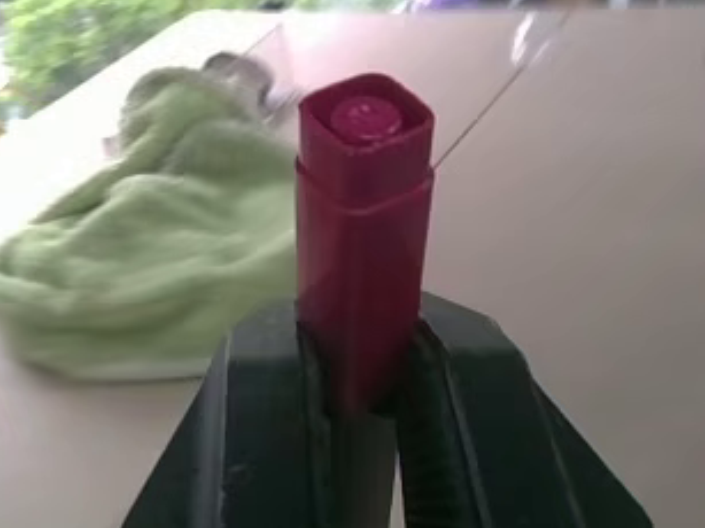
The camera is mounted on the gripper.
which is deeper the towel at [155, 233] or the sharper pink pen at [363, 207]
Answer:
That's the towel.
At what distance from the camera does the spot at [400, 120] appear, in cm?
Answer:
Somewhere near 7.9 cm.
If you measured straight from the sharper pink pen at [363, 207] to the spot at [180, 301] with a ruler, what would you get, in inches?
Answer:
About 12.1 in, straight-line.
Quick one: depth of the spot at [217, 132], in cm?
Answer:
Around 48.0 cm.
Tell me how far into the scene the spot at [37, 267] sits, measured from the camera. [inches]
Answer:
Somewhere near 16.5 in.
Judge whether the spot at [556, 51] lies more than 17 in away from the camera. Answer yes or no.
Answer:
Yes.
